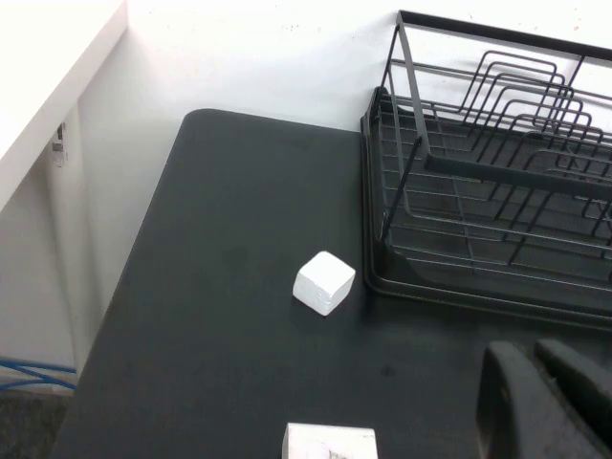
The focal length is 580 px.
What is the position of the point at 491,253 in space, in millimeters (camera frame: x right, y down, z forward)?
(184, 16, 567)

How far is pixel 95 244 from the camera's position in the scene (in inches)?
34.15

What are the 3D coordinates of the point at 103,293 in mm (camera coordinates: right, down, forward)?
(-320, 91, 936)

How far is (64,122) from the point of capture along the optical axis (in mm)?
678

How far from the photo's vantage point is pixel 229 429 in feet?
1.287

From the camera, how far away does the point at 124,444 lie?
37.1cm

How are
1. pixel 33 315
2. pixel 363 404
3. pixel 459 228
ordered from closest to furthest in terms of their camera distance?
pixel 363 404 < pixel 459 228 < pixel 33 315

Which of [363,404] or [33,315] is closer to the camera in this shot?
[363,404]

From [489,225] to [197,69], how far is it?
374 mm

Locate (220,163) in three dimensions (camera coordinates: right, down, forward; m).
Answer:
(-0.090, -0.081, 0.631)

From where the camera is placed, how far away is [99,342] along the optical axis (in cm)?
42.9

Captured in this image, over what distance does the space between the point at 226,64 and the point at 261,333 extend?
1.160 ft

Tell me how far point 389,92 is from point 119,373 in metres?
0.462

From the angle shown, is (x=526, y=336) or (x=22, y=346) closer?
(x=526, y=336)

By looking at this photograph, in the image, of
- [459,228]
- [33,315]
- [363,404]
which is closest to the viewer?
[363,404]

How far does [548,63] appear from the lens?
68.9 cm

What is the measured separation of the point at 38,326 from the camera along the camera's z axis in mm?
972

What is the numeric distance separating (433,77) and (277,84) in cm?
19.0

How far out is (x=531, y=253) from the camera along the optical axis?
0.574 m

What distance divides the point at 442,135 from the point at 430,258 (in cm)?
23.8

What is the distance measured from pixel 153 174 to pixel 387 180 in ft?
1.092

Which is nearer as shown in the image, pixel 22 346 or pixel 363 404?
pixel 363 404

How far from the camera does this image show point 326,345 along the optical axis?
0.462 metres
